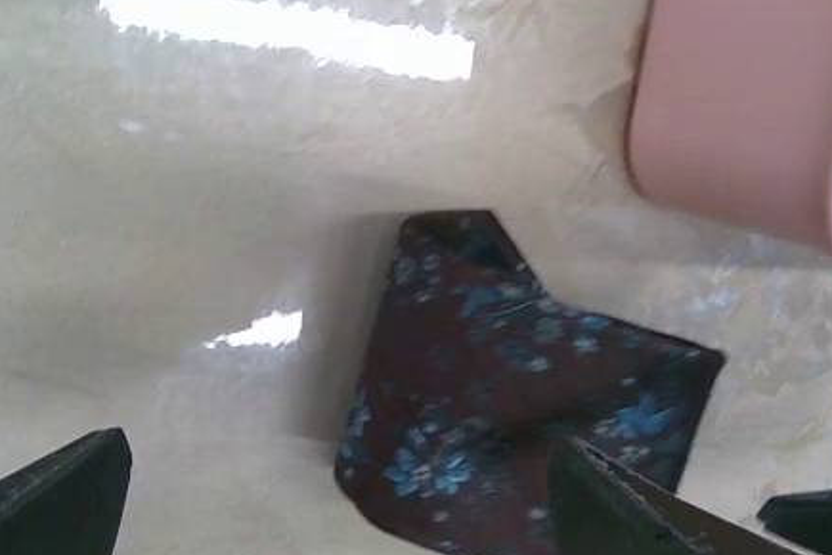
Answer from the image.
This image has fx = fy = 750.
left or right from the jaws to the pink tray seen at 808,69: right
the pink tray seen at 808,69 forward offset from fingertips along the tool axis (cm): 7
